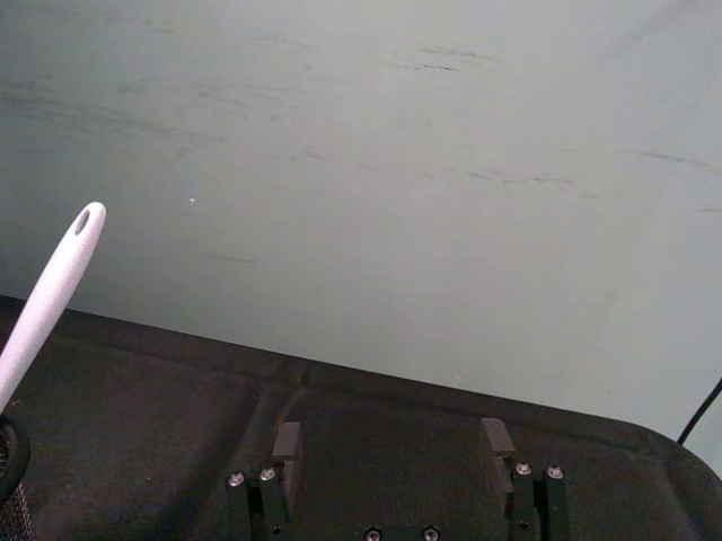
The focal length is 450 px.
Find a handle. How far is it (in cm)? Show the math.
Location: (53, 290)
Endpoints: (30, 296), (60, 313)
Size in the image = √((60 - 30)² + (313 - 296)²) = 34 px
Real size ≈ 1.1 cm
Distance = focal length · real size / size in the image = 450 · 1.1 / 34 = 14.6 cm
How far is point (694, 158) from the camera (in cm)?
55.1
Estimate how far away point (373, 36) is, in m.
0.565
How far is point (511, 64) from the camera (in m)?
0.548
